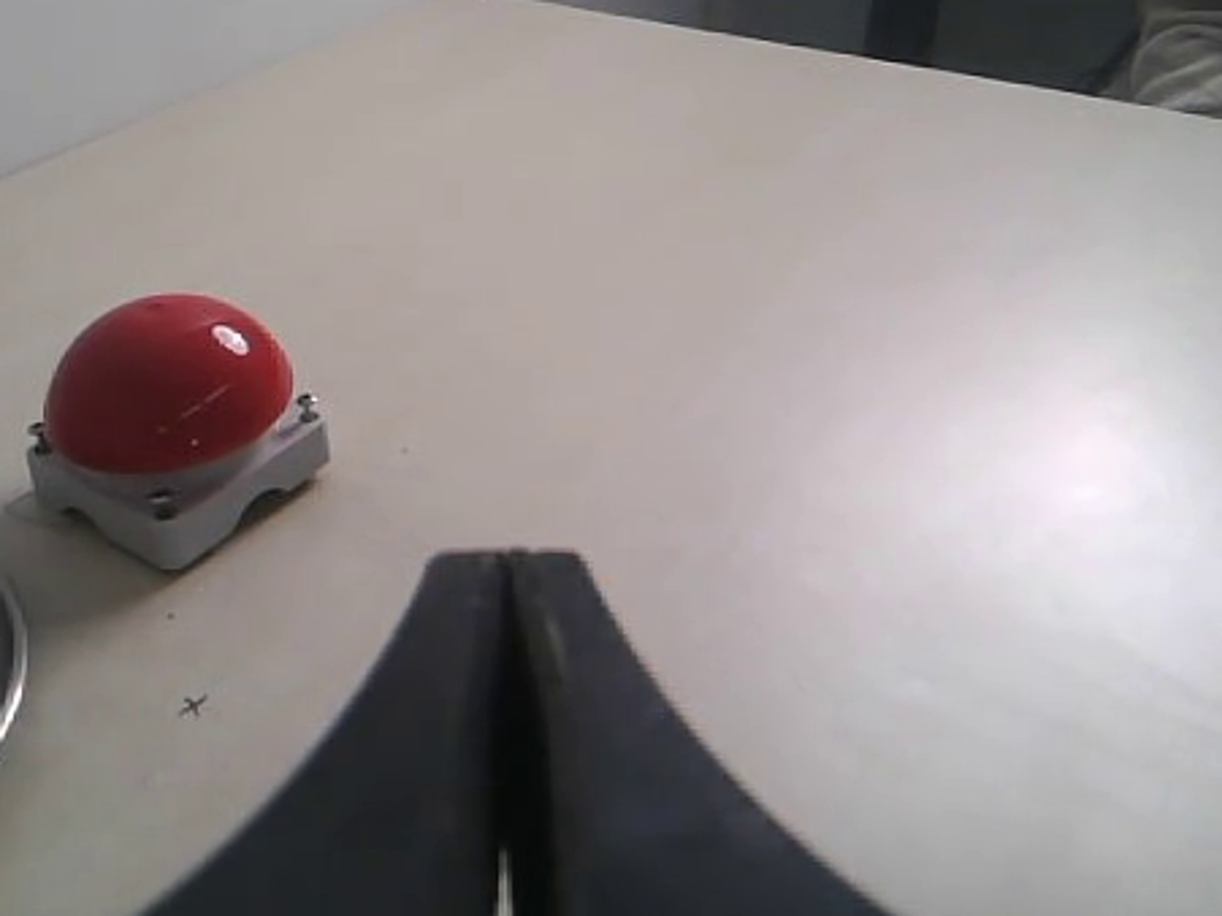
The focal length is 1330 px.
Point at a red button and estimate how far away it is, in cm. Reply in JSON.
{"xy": [172, 380], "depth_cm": 48.1}
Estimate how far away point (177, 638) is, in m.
0.45
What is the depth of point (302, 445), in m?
0.51
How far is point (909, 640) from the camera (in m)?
0.45
